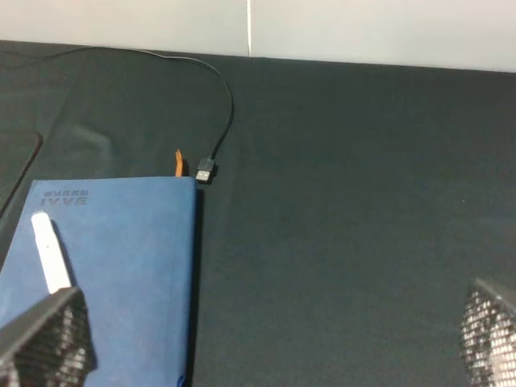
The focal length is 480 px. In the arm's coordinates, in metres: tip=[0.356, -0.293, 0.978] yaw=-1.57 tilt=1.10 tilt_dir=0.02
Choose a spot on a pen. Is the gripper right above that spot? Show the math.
Pen: at (50, 249)
Where the gripper would land: below the picture
Error right in the picture ≈ -0.178 m
Error up in the picture ≈ 0.169 m
Picture right, in the arm's axes = (cos(yaw), sin(yaw)) = (cos(-1.57), sin(-1.57)) = (0.001, -1.000)
Picture up, in the arm's axes = (-sin(yaw), cos(yaw)) = (1.000, 0.001)
Move = error right × picture right + error up × picture up = -0.178 × (0.001, -1.000) + 0.169 × (1.000, 0.001) = (0.169, 0.178) m
Target = tip + move = (0.356, -0.293) + (0.169, 0.178) = (0.525, -0.115) m
Length of the move = √(0.169² + 0.178²) = 0.245 m
Lined up (within 0.02 m)? 0.245 ≥ 0.02, so no
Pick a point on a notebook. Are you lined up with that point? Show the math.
Notebook: at (129, 265)
Where the gripper would land: below the picture
Error right in the picture ≈ -0.113 m
Error up in the picture ≈ 0.154 m
Picture right, in the arm's axes = (cos(yaw), sin(yaw)) = (cos(-1.57), sin(-1.57)) = (0.001, -1.000)
Picture up, in the arm's axes = (-sin(yaw), cos(yaw)) = (1.000, 0.001)
Move = error right × picture right + error up × picture up = -0.113 × (0.001, -1.000) + 0.154 × (1.000, 0.001) = (0.154, 0.113) m
Target = tip + move = (0.356, -0.293) + (0.154, 0.113) = (0.510, -0.180) m
Length of the move = √(0.154² + 0.113²) = 0.191 m
Lined up (within 0.02 m)? 0.191 ≥ 0.02, so no
